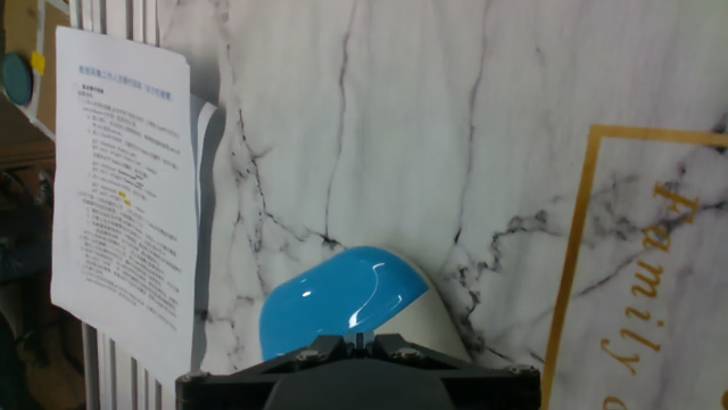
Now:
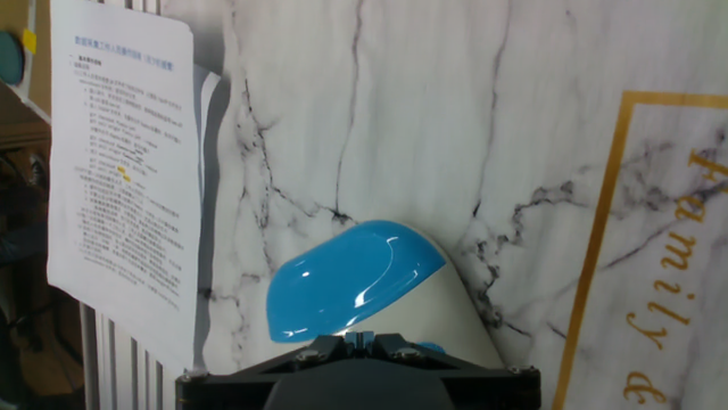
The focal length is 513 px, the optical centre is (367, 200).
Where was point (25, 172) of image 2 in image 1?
[33, 190]
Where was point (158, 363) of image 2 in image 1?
[157, 382]
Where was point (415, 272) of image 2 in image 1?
[400, 297]
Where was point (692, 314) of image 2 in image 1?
[662, 341]
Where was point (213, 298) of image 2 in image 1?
[209, 320]
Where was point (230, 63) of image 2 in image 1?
[225, 93]
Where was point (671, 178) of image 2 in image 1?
[638, 208]
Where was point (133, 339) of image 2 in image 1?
[133, 359]
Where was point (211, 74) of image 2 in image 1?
[207, 104]
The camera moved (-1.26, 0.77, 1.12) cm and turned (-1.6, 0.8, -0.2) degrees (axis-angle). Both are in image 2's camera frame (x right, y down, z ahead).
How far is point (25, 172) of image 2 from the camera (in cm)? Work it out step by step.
Match in image 1: (33, 190)
Lens distortion: small
Corrected for the turn = (33, 190) rotated by (1.6, -0.8, 0.2) degrees = (22, 174)
Disparity in x = 22 - 25 = -3 px, too small to triangulate
Estimated depth: about 217.1 cm
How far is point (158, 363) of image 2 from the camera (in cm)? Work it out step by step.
Match in image 1: (157, 382)
Lens distortion: small
Corrected for the turn = (157, 382) rotated by (1.6, -0.8, 0.2) degrees = (150, 366)
Disparity in x = 150 - 158 = -8 px, too small to triangulate
Estimated depth: about 50.8 cm
